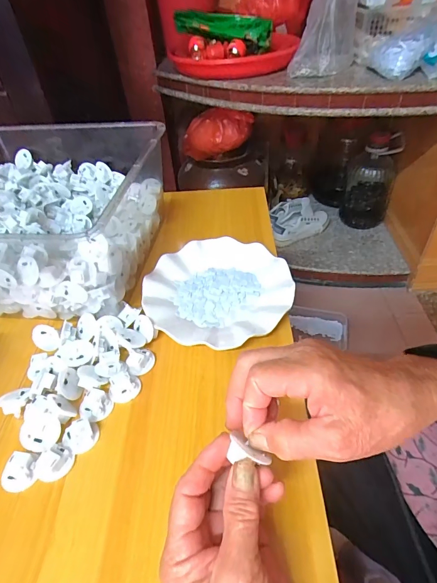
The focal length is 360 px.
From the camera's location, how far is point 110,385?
362 mm

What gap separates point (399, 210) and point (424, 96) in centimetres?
50.9

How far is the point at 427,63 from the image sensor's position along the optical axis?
0.765 metres

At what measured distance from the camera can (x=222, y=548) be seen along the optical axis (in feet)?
0.692

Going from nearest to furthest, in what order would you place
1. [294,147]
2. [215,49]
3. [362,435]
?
[362,435]
[215,49]
[294,147]

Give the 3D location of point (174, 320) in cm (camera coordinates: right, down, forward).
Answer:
(-5.2, 3.5, 42.1)

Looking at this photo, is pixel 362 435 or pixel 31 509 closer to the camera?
pixel 362 435

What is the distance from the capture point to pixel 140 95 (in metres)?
1.142

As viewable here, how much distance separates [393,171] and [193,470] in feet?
3.919

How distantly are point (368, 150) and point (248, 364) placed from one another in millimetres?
1115

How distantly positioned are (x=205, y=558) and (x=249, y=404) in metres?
0.094

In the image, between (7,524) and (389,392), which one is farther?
(7,524)

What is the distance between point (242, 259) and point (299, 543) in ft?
1.056

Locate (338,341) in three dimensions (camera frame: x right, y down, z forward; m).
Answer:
(0.337, 0.141, 1.003)

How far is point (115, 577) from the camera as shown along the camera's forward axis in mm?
254

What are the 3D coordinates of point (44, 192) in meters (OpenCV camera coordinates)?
(-0.269, -0.153, 0.551)

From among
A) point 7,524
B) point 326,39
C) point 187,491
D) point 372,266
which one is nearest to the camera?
point 187,491

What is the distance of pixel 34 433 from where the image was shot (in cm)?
32.7

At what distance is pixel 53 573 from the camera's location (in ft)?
0.857

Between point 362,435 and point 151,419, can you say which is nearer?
point 362,435

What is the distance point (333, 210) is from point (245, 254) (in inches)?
39.52

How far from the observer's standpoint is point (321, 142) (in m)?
1.259

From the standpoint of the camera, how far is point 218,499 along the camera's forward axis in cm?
26.0
